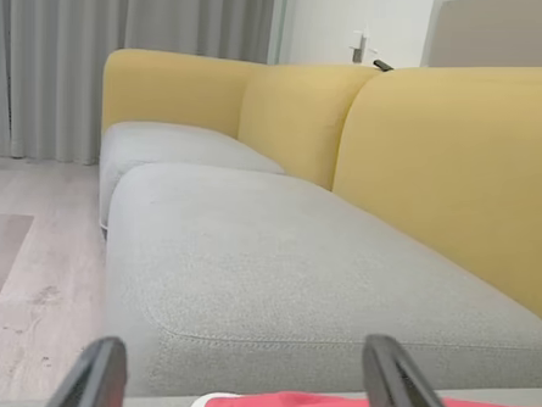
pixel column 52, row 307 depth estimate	1.4 m
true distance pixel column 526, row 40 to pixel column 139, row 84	1.8 m
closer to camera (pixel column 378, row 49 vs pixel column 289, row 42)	Pixel column 378, row 49
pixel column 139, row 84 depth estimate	2.9 m
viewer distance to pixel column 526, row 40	1.5 m
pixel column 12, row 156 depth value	3.4 m
